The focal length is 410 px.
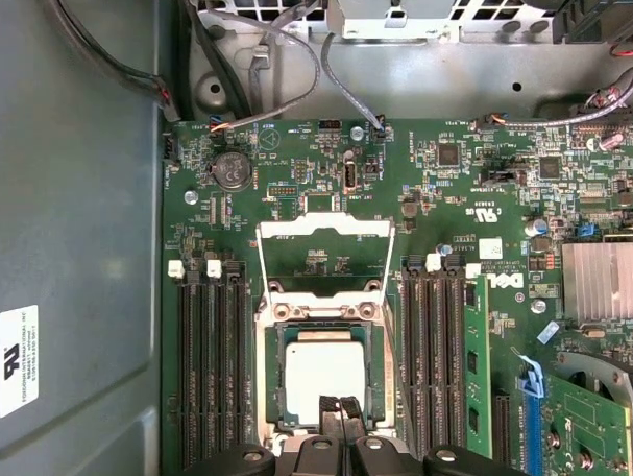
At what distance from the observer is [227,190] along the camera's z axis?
232mm

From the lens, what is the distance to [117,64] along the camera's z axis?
167mm

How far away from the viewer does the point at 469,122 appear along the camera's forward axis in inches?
9.32

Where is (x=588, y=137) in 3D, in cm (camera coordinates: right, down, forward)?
(15.7, -5.8, 23.6)

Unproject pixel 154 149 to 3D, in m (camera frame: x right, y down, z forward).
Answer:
(-0.089, -0.049, 0.227)

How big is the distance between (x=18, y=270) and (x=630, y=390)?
0.223m

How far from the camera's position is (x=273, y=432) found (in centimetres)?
22.3

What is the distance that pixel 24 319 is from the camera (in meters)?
0.125

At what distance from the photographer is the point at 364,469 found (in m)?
0.098

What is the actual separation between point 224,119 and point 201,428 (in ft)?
0.589

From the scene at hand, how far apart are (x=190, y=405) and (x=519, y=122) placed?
0.245 meters

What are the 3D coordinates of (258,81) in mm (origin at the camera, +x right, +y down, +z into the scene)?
(-36, -96, 254)

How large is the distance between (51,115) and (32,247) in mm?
46

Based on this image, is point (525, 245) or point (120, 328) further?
point (525, 245)

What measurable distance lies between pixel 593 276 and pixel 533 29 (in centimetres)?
15.3

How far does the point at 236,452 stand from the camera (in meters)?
0.100

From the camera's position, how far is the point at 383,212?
232 millimetres

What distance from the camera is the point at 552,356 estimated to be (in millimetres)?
228

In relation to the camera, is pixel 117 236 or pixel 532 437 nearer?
pixel 117 236

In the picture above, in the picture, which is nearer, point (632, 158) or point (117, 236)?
point (117, 236)

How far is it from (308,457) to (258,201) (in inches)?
6.11
